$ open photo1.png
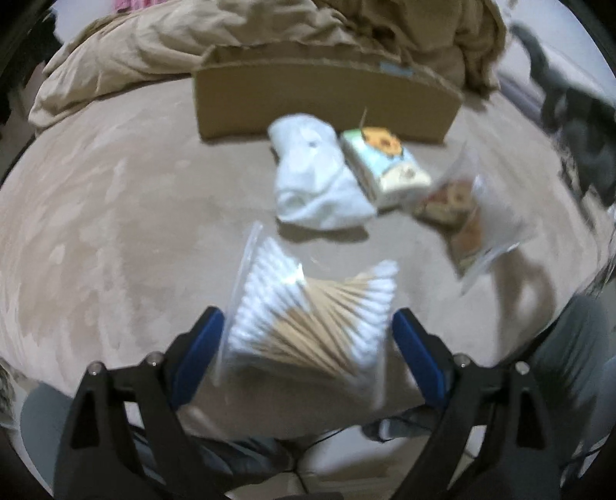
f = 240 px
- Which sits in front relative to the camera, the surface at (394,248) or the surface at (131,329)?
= surface at (131,329)
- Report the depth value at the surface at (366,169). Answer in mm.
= 149
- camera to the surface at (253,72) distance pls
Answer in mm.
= 130
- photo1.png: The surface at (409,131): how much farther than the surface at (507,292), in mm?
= 62
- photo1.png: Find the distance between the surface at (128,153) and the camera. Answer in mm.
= 167
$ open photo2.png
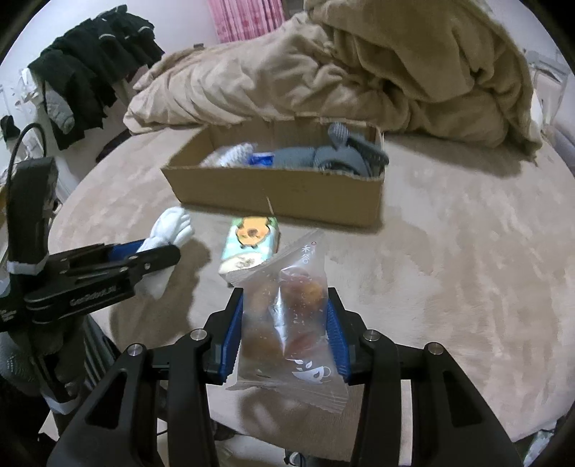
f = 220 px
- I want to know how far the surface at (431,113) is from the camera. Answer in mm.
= 293
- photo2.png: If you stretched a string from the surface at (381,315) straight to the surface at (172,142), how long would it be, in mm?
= 560
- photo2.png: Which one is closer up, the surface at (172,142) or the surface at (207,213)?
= surface at (207,213)
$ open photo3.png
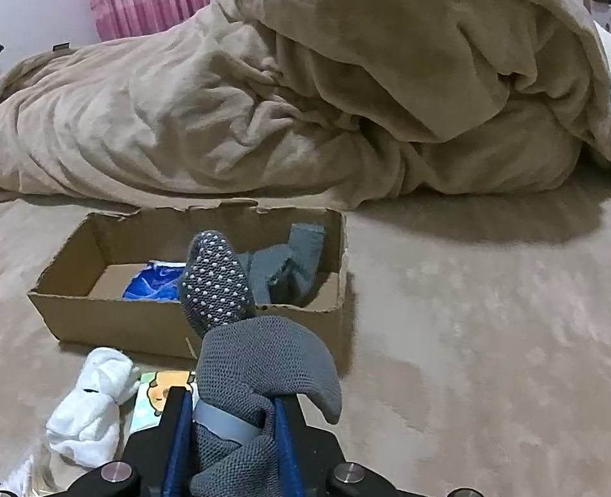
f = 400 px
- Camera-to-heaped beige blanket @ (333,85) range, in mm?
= 405
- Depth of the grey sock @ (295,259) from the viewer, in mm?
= 325
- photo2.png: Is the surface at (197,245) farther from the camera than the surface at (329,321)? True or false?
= True
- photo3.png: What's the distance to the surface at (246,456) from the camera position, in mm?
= 89
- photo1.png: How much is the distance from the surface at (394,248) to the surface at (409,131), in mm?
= 138
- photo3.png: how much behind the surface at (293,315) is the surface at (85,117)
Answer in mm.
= 244
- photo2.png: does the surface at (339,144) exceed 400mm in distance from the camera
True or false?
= False
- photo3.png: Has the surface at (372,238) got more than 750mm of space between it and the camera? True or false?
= False
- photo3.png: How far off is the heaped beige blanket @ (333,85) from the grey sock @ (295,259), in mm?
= 206
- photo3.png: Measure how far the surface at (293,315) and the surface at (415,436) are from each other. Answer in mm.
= 115
